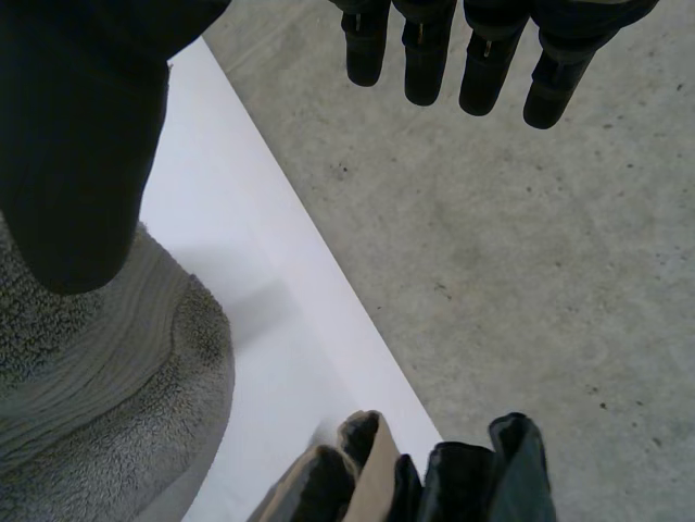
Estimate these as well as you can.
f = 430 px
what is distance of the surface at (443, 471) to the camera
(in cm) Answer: 27.7 cm.
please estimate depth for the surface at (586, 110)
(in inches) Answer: 19.3 in.
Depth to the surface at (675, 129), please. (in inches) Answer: 18.5 in.
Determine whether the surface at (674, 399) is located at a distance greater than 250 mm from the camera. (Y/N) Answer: Y.
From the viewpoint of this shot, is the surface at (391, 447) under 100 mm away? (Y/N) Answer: N.
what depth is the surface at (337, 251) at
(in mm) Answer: 603 mm.
